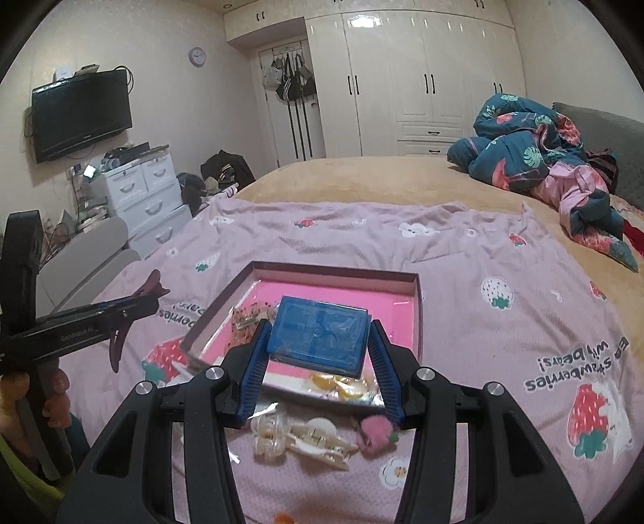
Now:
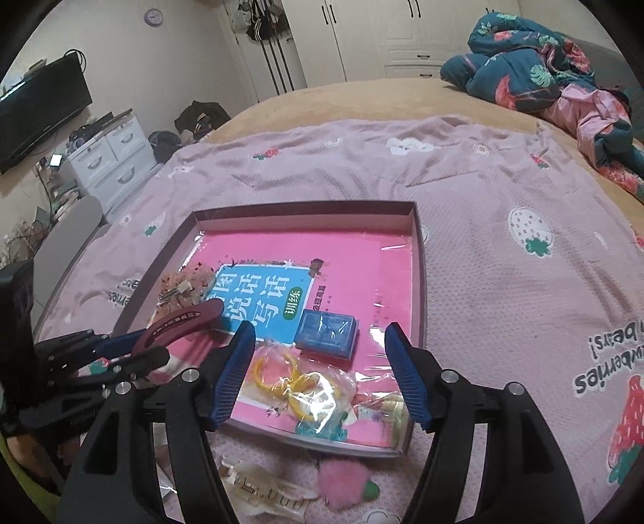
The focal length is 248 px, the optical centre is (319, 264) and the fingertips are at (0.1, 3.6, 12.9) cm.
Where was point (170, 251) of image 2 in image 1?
[232, 289]
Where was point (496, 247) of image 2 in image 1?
[470, 303]
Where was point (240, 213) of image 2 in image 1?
[289, 269]
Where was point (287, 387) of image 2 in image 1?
[337, 379]
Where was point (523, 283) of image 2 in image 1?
[488, 325]
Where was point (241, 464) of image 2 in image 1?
[309, 423]
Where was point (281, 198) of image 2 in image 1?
[321, 262]
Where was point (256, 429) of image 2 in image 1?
[319, 400]
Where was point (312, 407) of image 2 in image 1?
[351, 391]
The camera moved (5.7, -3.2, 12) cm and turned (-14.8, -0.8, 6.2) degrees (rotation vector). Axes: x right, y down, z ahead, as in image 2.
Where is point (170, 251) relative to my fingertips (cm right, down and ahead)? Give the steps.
Match in image 1: (232, 289)
Lens distortion: too large to triangulate
Estimated depth ≈ 28.8 cm
Right of the camera ≈ -20.0 cm
Down from the camera ≈ -1.8 cm
Offset = (right, down, depth) − fingertips = (-20.0, -1.8, 28.8) − (0.1, 3.6, 12.9) = (-20.1, -5.4, 15.9) cm
Would the fingertips close on that exact spot? no
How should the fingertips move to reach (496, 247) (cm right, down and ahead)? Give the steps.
Match in image 1: (470, 303)
Lens distortion: too large to triangulate
Estimated depth ≈ 20.1 cm
Right of the camera ≈ 17.6 cm
Down from the camera ≈ -1.7 cm
Offset = (right, down, depth) − fingertips = (17.6, -1.7, 20.1) − (0.1, 3.6, 12.9) = (17.5, -5.3, 7.2) cm
Would the fingertips close on that exact spot? no
